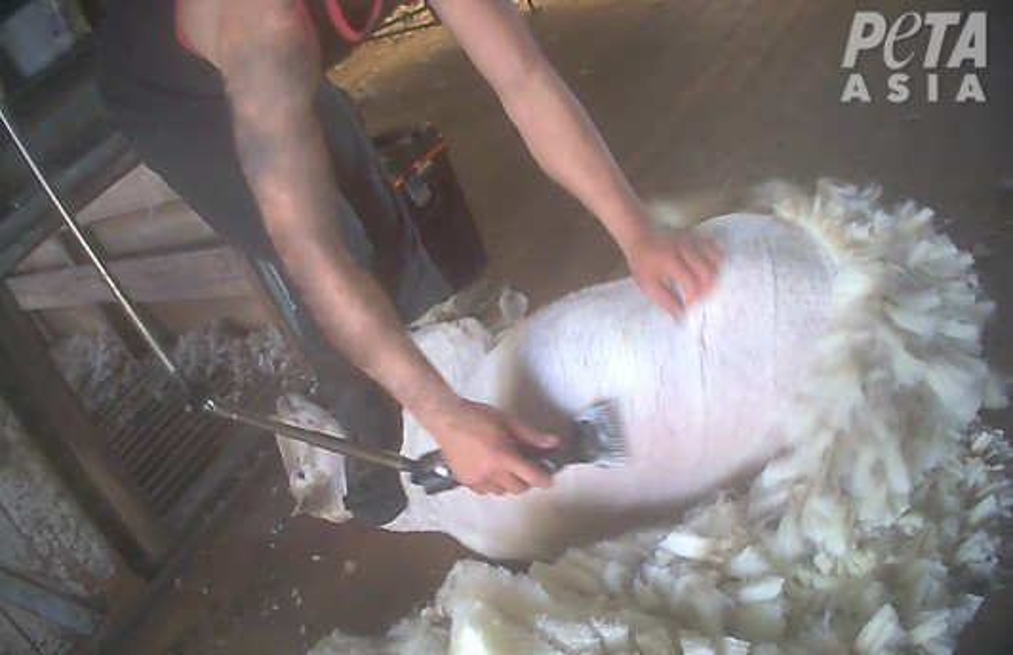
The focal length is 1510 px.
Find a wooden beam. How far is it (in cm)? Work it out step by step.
Position in the image: (138, 280)
Opposite edges: (12, 292), (244, 271)
Apparent span = √((244 - 12)² + (292 - 271)²) = 233 px
Physical span ≈ 46.2 cm
Depth = focal length · physical span / apparent span = 1510 · 46.2 / 233 = 299.4 cm
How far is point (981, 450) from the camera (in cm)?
251.8
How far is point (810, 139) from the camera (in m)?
3.403
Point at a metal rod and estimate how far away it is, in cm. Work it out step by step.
Position in the image: (313, 436)
Opposite edges: (202, 406), (410, 465)
Apparent span = √((410 - 202)² + (465 - 406)²) = 216 px
Physical span ≈ 33.5 cm
Depth = focal length · physical span / apparent span = 1510 · 33.5 / 216 = 234.2 cm
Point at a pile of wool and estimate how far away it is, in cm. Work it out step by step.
Position in the image: (189, 353)
Opposite edges: (58, 368), (290, 357)
Apparent span = √((290 - 58)² + (368 - 357)²) = 232 px
Physical span ≈ 48.7 cm
Depth = focal length · physical span / apparent span = 1510 · 48.7 / 232 = 317.0 cm
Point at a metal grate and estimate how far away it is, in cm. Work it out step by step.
Position in the image: (181, 442)
Opposite edges: (113, 454), (267, 435)
Apparent span = √((267 - 113)² + (454 - 435)²) = 155 px
Physical span ≈ 34.1 cm
Depth = focal length · physical span / apparent span = 1510 · 34.1 / 155 = 332.2 cm
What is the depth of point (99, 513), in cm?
310.4
